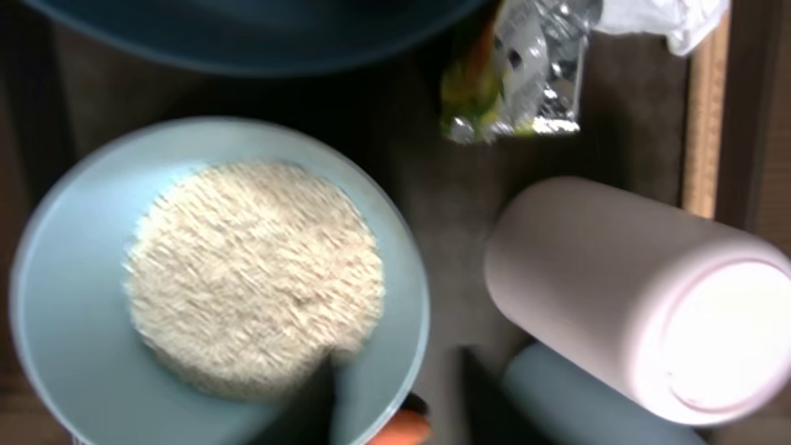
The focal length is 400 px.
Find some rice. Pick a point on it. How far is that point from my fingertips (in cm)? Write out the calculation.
Where the fingertips would meet: at (394, 365), depth ≈ 9.5 cm
Rice: at (253, 286), depth ≈ 15.2 cm
Forward = object depth - fingertip depth = 15.2 - 9.5 = 5.7 cm
Right of the fingertips ≈ -5.4 cm
Down from the fingertips ≈ -1.0 cm
Distance = √(forward² + right² + down²) = √(5.7² + (-5.4)² + (-1.0)²) = 7.9 cm
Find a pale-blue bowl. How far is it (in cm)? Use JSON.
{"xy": [114, 396], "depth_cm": 13.3}
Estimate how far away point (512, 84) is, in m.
0.112
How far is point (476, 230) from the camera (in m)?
0.177
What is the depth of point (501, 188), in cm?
17.5
